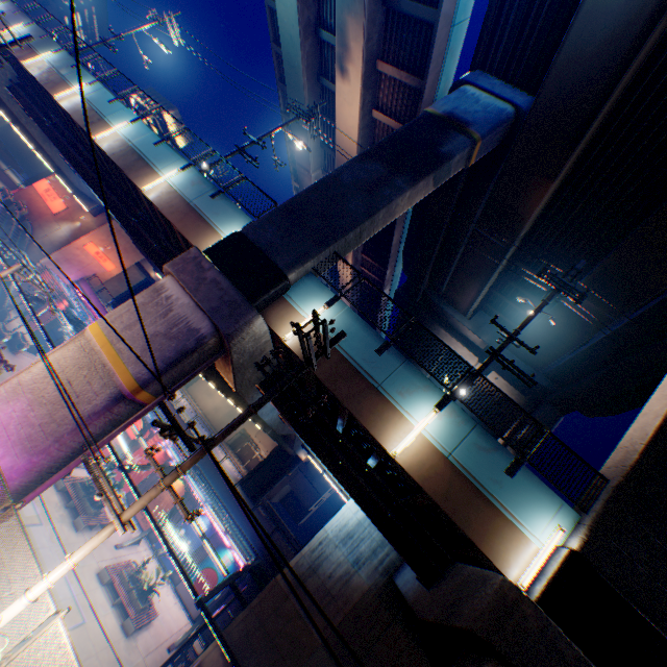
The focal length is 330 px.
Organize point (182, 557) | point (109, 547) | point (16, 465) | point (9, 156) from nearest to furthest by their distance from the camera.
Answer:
1. point (16, 465)
2. point (109, 547)
3. point (182, 557)
4. point (9, 156)

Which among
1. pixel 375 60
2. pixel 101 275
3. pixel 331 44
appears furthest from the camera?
pixel 101 275

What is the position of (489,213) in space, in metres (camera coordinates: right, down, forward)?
(9.20, -7.11, 19.69)

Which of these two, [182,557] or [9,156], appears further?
[9,156]

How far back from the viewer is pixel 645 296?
16.0 m

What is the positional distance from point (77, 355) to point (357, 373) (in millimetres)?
8890

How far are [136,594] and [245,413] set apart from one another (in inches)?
846

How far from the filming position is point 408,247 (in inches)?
1057

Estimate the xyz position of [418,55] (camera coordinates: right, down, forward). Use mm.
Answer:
(4473, -14626, 17562)

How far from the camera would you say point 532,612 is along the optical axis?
7293 mm

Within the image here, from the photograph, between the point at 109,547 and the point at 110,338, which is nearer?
the point at 110,338

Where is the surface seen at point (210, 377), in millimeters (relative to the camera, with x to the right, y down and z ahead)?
(-5190, 1861, 14016)

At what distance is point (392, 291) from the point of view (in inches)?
1499

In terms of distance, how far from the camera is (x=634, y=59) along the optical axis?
1155cm

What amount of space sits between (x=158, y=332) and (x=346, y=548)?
1323 cm

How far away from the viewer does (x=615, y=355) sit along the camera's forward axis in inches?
740

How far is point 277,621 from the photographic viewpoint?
1490 cm

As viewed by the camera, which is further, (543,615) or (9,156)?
(9,156)

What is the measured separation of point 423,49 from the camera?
56.7 ft

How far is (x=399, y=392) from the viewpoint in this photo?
10391mm

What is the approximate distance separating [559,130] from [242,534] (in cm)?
3182

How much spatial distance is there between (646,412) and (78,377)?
17.4m

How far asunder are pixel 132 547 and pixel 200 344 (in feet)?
76.3
